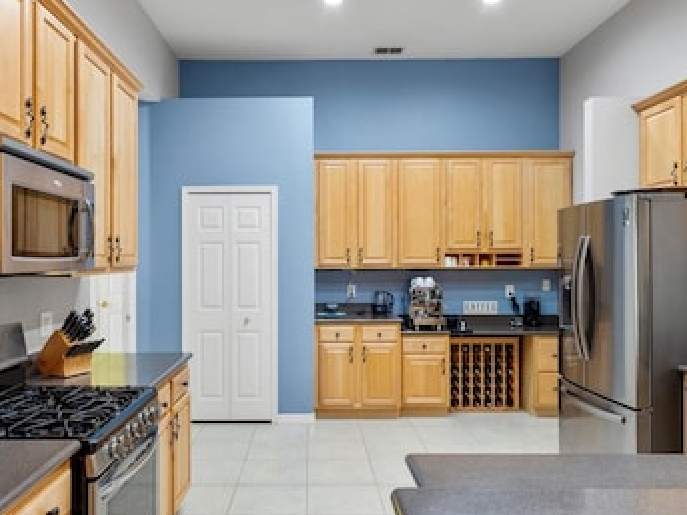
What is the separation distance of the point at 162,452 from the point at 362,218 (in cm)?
342

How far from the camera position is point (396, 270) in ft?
20.1

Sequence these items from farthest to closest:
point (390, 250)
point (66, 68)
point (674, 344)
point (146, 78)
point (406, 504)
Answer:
1. point (390, 250)
2. point (146, 78)
3. point (674, 344)
4. point (66, 68)
5. point (406, 504)

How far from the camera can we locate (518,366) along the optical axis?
6.01 metres

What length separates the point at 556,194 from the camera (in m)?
5.96

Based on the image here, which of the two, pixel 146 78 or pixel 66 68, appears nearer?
pixel 66 68

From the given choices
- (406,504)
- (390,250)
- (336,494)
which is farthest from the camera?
(390,250)

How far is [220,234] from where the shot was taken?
210 inches

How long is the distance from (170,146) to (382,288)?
2.46m

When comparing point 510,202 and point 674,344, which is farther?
point 510,202

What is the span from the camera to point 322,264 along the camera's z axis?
585 cm

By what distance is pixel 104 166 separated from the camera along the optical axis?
9.69 feet

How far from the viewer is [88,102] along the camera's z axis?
274cm

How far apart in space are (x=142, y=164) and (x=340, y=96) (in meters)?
2.13

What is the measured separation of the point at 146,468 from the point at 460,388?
4129 millimetres

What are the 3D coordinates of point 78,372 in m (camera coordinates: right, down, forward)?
(-1.26, 0.55, 2.84)

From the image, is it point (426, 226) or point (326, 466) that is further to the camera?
point (426, 226)

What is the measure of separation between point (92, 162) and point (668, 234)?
112 inches

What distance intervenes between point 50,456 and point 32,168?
934mm

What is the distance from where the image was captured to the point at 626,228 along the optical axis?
10.8ft

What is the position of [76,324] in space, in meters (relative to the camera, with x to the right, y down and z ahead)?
(-1.26, 0.32, 2.81)

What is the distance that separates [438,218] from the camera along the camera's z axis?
19.4ft

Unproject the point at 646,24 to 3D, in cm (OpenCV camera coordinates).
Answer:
(224, -173, 470)
